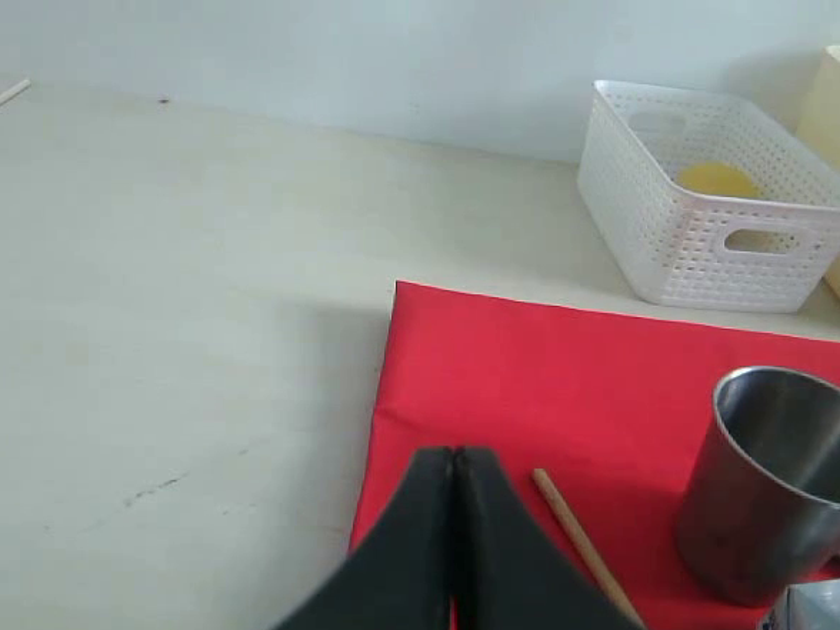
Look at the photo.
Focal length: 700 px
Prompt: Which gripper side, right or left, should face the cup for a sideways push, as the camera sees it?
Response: right

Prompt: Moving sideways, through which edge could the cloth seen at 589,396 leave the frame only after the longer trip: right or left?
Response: left

